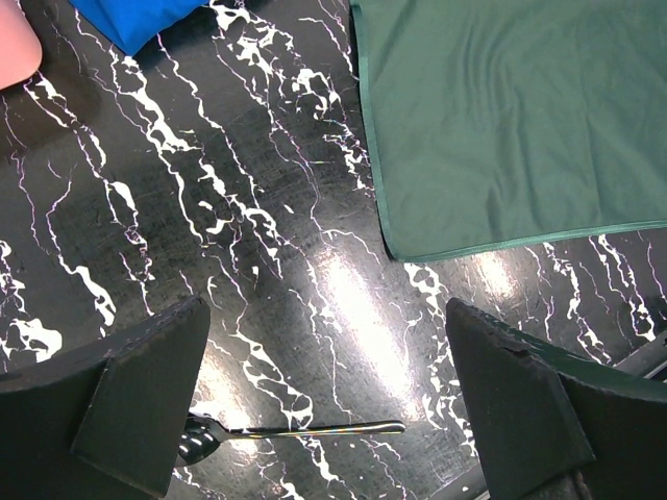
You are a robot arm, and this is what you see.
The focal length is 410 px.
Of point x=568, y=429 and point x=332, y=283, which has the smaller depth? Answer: point x=568, y=429
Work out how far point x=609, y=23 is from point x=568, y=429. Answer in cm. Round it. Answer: around 49cm
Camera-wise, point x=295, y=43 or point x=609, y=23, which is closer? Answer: point x=295, y=43
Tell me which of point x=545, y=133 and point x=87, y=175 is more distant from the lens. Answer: point x=545, y=133
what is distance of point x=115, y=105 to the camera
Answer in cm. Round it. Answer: around 33cm
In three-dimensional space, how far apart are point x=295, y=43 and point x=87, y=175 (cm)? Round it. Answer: around 21cm
